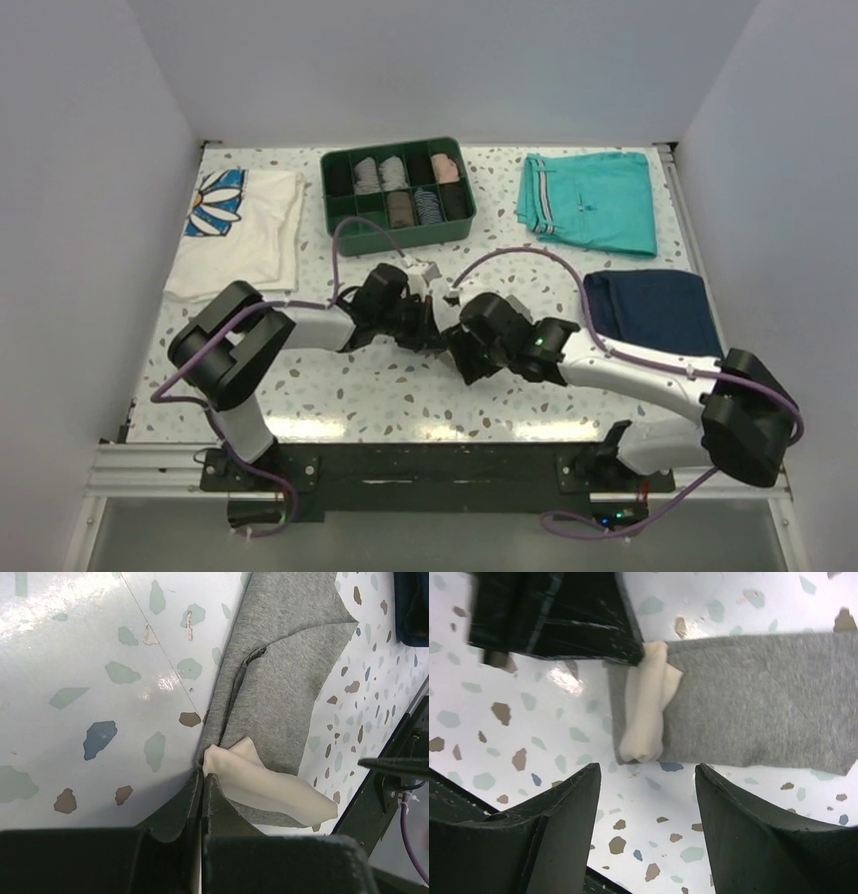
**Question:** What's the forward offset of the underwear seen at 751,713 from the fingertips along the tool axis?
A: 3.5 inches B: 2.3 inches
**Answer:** B

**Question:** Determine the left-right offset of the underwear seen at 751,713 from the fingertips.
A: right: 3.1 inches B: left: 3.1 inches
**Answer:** A

